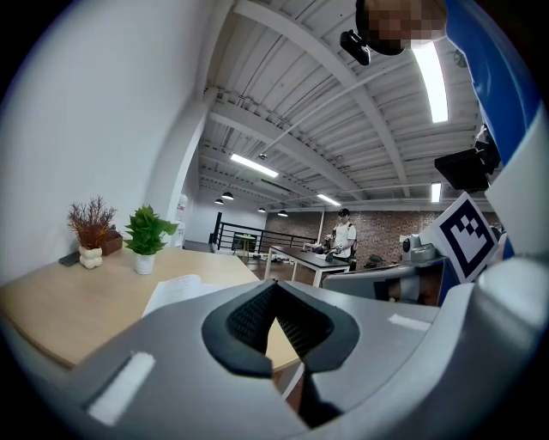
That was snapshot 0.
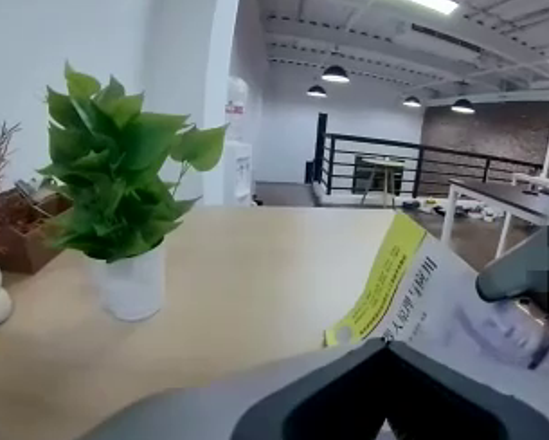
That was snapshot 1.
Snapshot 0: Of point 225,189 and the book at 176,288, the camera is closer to the book at 176,288.
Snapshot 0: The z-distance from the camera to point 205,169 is 4.89 m.
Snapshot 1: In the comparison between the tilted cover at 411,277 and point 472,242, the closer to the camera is the tilted cover at 411,277.
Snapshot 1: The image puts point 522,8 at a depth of 1.77 m.
